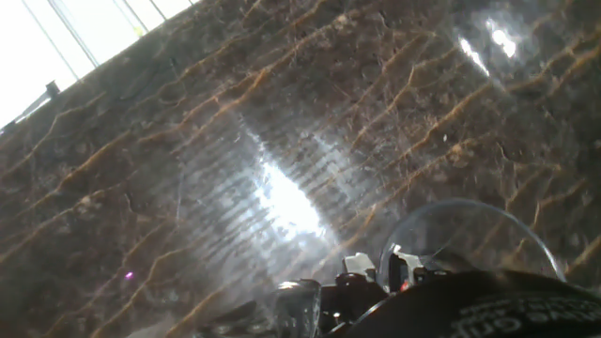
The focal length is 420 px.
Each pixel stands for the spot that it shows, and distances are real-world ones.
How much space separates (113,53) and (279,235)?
21.1 centimetres

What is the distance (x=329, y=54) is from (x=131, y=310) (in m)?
0.255

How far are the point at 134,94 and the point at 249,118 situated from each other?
99 mm

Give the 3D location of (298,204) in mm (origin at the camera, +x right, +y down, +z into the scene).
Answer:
(-7, 25, 333)

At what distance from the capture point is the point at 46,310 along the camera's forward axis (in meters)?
0.323

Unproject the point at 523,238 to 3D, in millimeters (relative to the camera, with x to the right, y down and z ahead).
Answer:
(161, 50, 317)

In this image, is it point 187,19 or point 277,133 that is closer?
point 277,133

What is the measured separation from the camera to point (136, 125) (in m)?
0.349

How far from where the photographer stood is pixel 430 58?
0.355m

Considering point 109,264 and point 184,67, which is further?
point 184,67

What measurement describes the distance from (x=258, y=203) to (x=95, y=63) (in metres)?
0.185

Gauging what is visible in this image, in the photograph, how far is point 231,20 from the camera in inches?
14.47

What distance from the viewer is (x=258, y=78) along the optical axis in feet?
1.167

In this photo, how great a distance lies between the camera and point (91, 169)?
13.50 inches

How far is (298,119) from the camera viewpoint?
347mm

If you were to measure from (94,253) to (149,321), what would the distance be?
0.225 feet

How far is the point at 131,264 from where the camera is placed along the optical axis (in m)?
0.328

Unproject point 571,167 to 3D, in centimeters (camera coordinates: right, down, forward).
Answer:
(20.7, -0.3, 33.4)

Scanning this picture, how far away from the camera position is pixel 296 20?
1.200ft

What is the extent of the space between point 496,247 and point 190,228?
22.9cm
